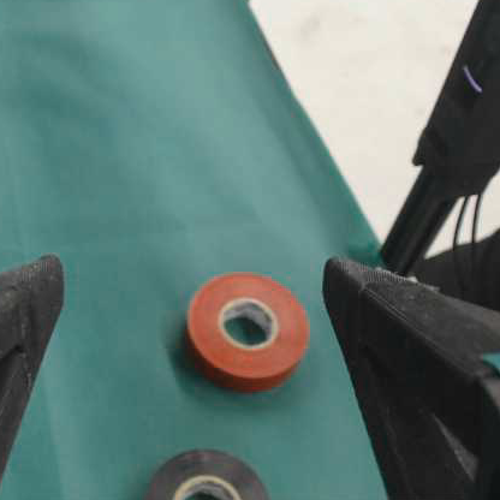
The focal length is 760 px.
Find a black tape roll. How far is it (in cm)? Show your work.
Position in the image: (212, 474)
Endpoints: (153, 478), (259, 478)
Apparent size = 259 - 153 = 106 px
Actual size ≈ 5.6 cm
Distance = focal length · actual size / apparent size = 760 · 5.6 / 106 = 40.2 cm
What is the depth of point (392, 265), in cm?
49.5
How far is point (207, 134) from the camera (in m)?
0.596
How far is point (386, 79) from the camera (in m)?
2.152
